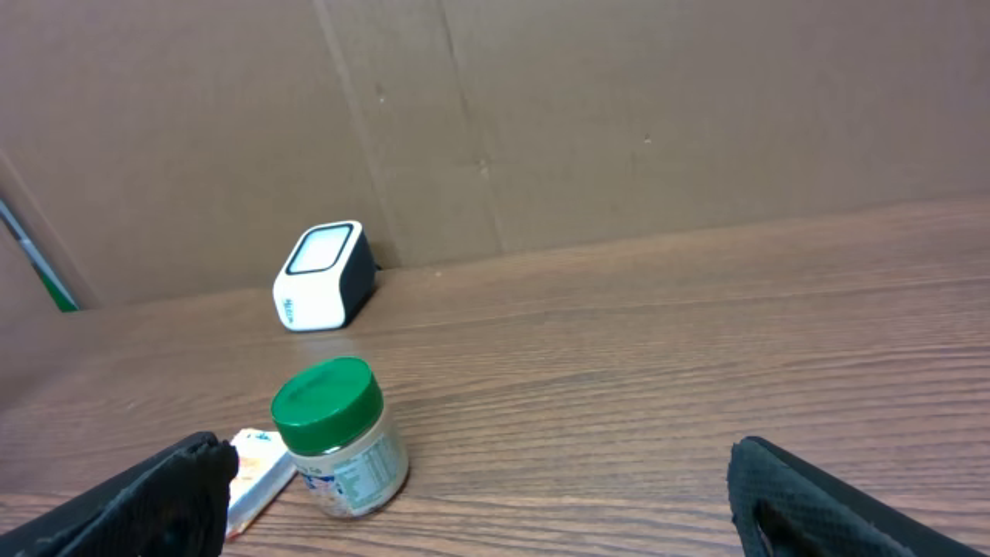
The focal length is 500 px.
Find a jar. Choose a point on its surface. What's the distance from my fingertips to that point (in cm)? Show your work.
Where the fingertips would meet: at (489, 460), depth ≈ 9.5 cm
Jar: at (331, 416), depth ≈ 29.1 cm
Ahead = object depth − fingertip depth = 29.1 − 9.5 = 19.6 cm
Right of the fingertips ≈ -9.2 cm
Down from the fingertips ≈ 4.7 cm
Total distance = √(ahead² + right² + down²) = √(19.6² + (-9.2)² + 4.7²) = 22.2 cm
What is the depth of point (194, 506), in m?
0.078
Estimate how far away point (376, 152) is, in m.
0.634
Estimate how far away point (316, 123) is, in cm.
63.4
